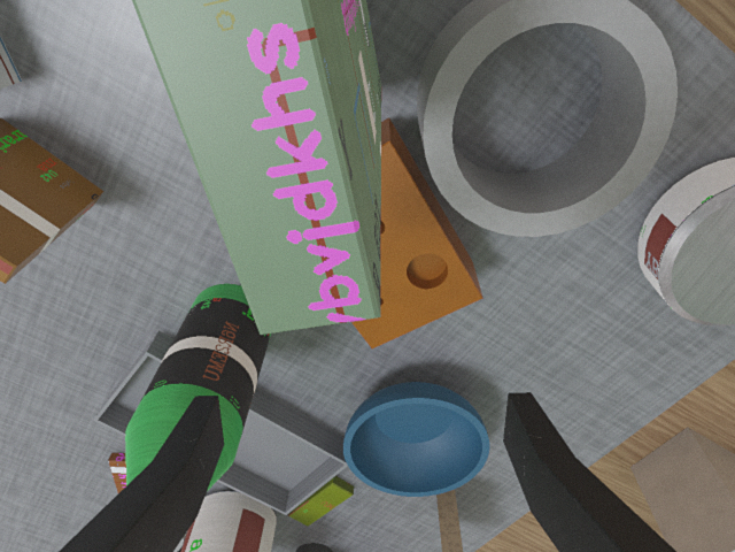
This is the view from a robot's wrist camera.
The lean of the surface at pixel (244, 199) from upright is 90°.
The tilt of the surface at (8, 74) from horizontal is 90°.
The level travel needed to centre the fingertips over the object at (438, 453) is 17.1 centimetres.
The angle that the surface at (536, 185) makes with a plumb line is 0°.
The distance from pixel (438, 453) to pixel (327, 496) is 9.8 centimetres.
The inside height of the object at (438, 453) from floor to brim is 2.8 centimetres.
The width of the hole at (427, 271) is 2.1 centimetres.
